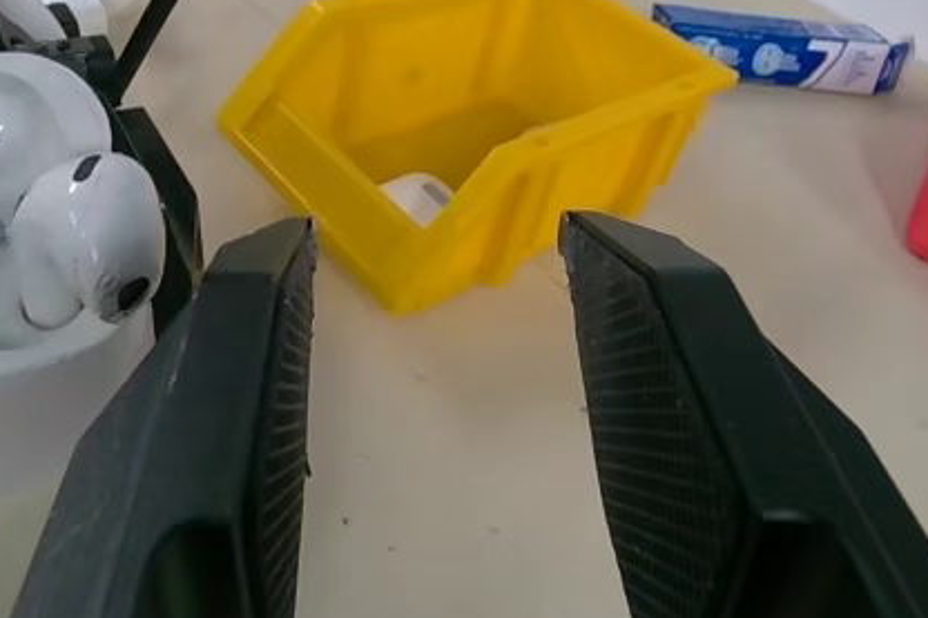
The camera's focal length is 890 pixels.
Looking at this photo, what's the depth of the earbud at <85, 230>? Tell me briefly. Approximately 3.8 inches.
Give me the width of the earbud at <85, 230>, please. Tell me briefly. The earbud at <85, 230>: about 0.7 inches.
